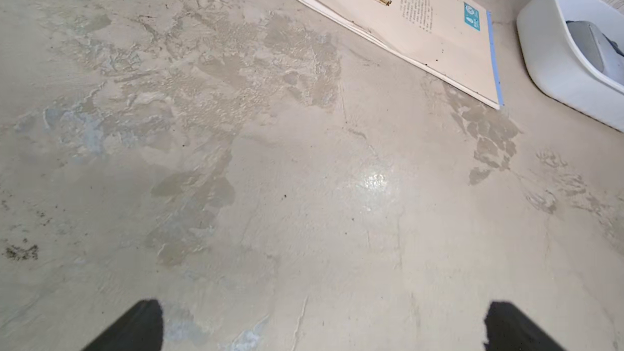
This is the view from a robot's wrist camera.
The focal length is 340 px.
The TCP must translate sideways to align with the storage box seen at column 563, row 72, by 28.8cm right.
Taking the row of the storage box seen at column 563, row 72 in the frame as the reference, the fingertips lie below it.
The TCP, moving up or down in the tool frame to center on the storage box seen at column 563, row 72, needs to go 4.5cm down.
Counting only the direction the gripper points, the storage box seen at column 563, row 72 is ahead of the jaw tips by 33.5cm.
